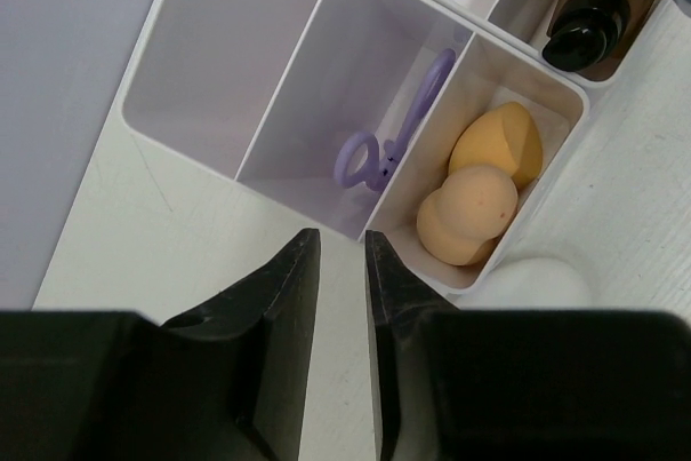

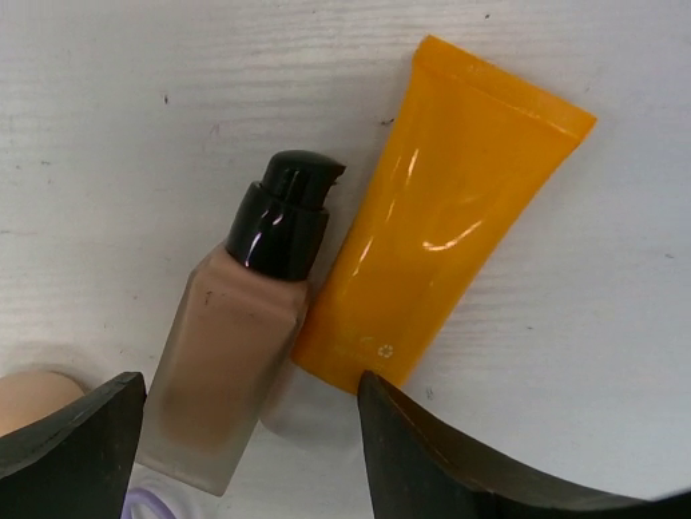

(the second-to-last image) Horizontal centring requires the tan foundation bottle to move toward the left.
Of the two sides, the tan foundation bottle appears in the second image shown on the left.
